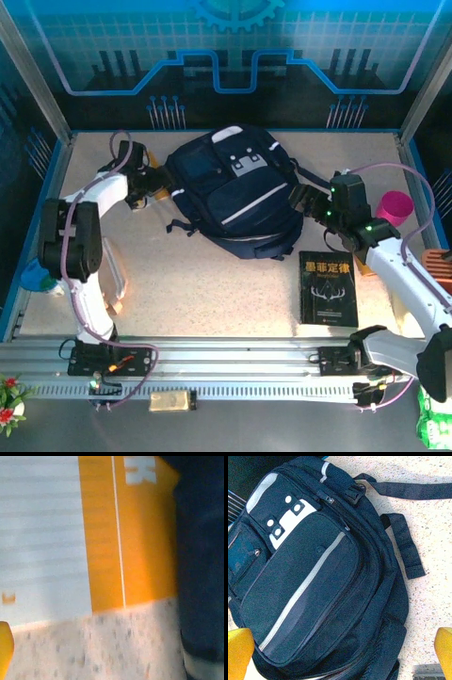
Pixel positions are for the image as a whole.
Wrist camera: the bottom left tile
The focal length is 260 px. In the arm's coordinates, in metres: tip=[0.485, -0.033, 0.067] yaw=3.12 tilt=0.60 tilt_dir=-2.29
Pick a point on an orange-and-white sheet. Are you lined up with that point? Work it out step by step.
Orange-and-white sheet: pixel (24, 496)
Spot straight below the gripper: (105, 605)
Error right in the picture ≈ -0.038 m
Error up in the picture ≈ 0.055 m
Picture right, in the arm's axes = (cos(yaw), sin(yaw)) = (cos(3.12), sin(3.12)) = (-1.000, 0.022)
Picture up, in the arm's axes = (-sin(yaw), cos(yaw)) = (-0.022, -1.000)
Move = error right × picture right + error up × picture up = -0.038 × (-1.000, 0.022) + 0.055 × (-0.022, -1.000) = (0.037, -0.056) m
Target = tip + move = (0.485, -0.033) + (0.037, -0.056) = (0.522, -0.089) m
Distance to move = √(0.037² + (-0.056)²) = 0.067 m
Lined up (within 0.02 m)? 0.067 ≥ 0.02, so no
